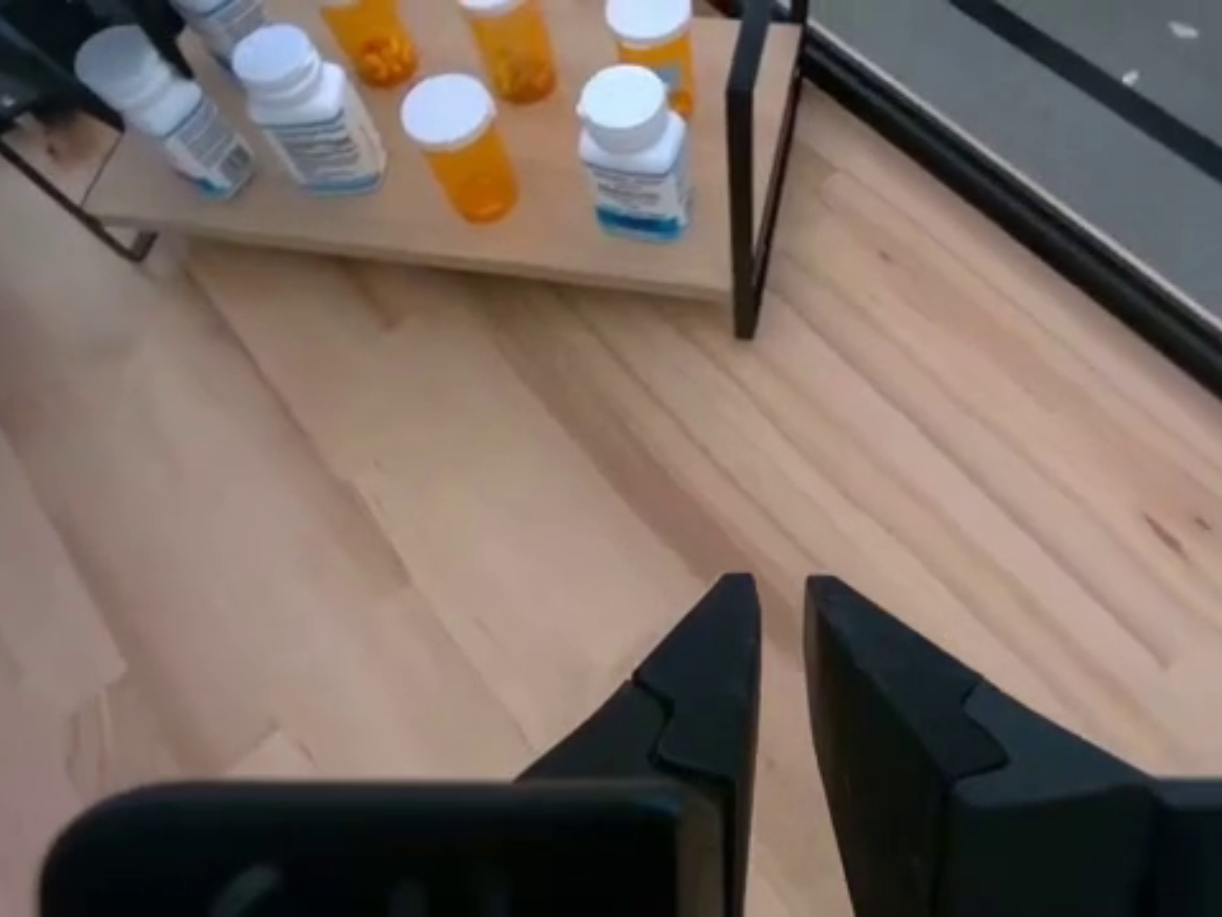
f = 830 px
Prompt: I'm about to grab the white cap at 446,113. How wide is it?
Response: 4.7 centimetres

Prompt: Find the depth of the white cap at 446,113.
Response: 40.7 centimetres

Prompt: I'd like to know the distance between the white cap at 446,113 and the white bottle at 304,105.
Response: 8.0 centimetres

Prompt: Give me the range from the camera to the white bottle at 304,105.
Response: 42.2 centimetres

